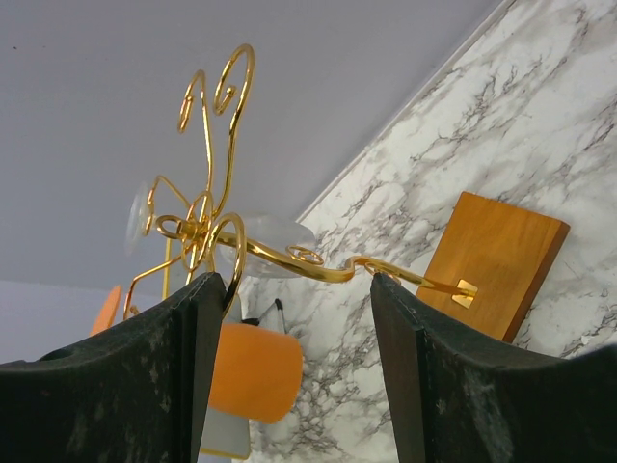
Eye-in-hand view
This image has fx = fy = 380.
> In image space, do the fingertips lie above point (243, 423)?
Yes.
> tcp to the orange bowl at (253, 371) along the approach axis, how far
33 mm along the approach axis.
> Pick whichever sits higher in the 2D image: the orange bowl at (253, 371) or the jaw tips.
In the 2D image, the jaw tips appear higher than the orange bowl at (253, 371).
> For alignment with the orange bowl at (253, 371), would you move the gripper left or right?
Pretty sure it's left.
